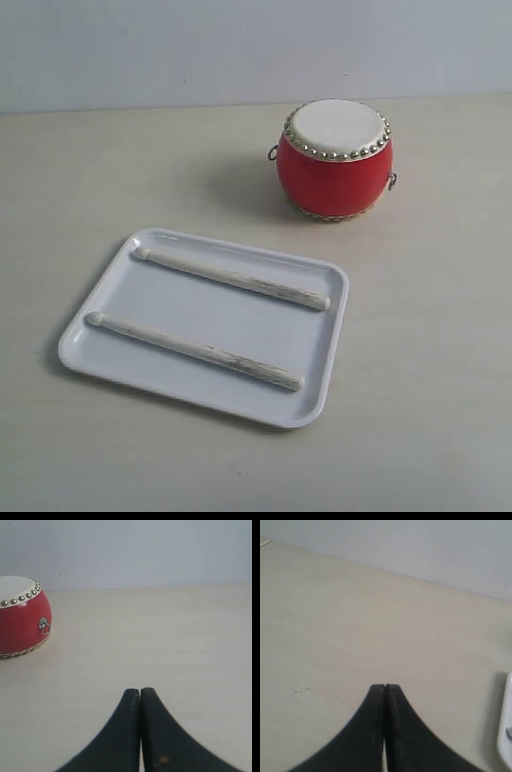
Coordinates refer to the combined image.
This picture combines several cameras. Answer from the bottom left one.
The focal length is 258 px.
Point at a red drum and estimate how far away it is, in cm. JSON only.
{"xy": [8, 617], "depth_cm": 38.6}
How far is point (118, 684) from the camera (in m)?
0.383
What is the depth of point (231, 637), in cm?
48.4
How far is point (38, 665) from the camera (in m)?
0.422
